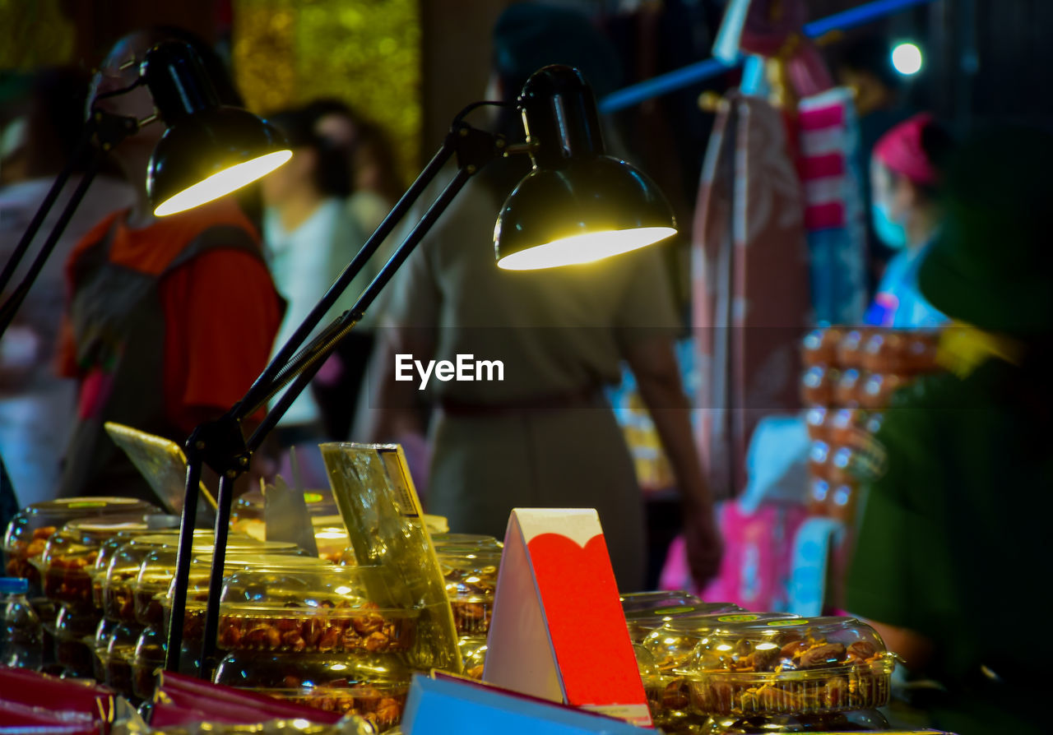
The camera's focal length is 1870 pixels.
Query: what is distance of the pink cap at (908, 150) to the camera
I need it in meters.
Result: 4.222 m
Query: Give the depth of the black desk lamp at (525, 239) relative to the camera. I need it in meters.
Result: 1.694 m
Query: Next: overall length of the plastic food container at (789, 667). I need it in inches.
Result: 7.6 in
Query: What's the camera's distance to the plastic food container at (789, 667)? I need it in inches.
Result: 64.3 in
